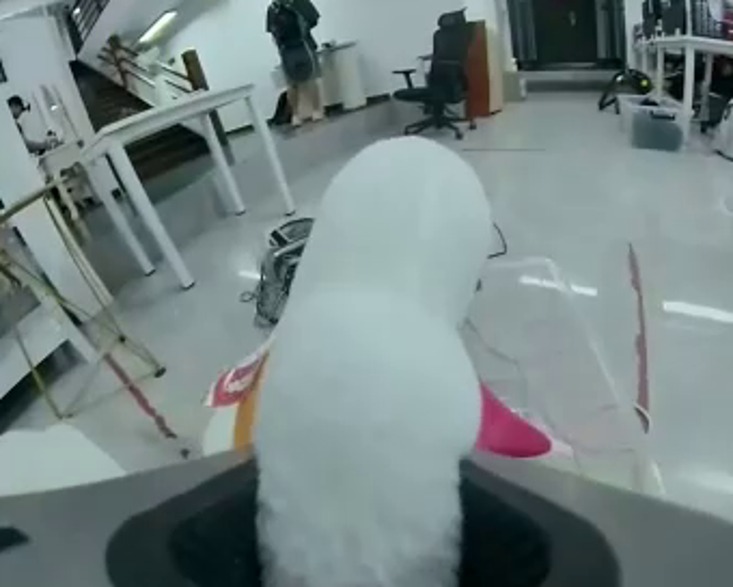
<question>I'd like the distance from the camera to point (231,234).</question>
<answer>~1.94 metres</answer>
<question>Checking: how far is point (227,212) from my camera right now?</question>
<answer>~2.31 metres</answer>
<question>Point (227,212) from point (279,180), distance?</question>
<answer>~0.74 metres</answer>
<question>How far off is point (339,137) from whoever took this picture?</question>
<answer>~3.15 metres</answer>
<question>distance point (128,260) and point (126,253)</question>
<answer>~0.05 metres</answer>
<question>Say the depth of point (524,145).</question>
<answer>~2.20 metres</answer>
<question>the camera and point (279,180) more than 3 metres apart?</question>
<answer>No</answer>
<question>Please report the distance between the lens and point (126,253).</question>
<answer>~1.74 metres</answer>
